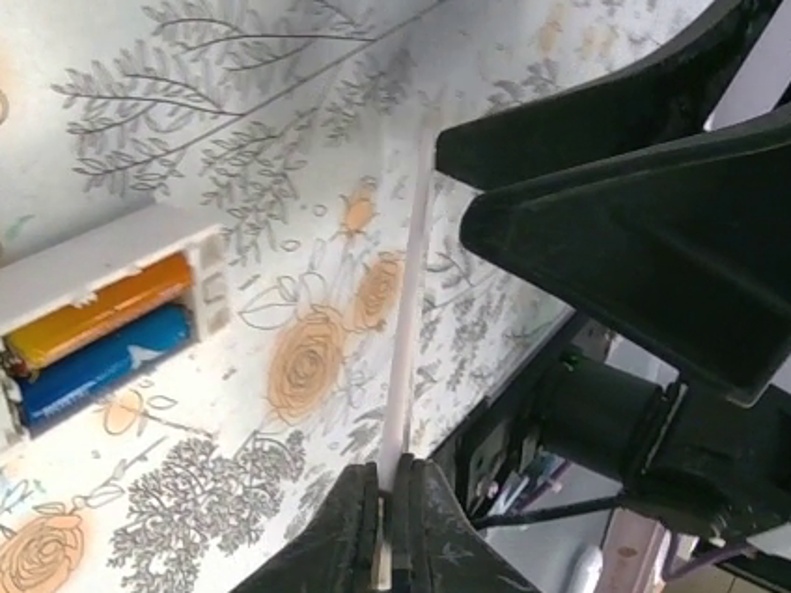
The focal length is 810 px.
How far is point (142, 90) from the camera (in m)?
0.179
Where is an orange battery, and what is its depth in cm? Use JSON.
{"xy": [69, 327], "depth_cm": 15.8}
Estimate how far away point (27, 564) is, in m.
0.200
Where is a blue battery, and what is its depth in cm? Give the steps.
Pixel: (114, 358)
Edges: (21, 412), (187, 315)
Span in pixels = sqrt((187 - 21)^2 + (412 - 315)^2) = 192 px
Actual span ≈ 4.2 cm
Distance = focal length * actual span / span in pixels = 810 * 4.2 / 192 = 17.7 cm
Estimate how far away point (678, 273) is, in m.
0.186
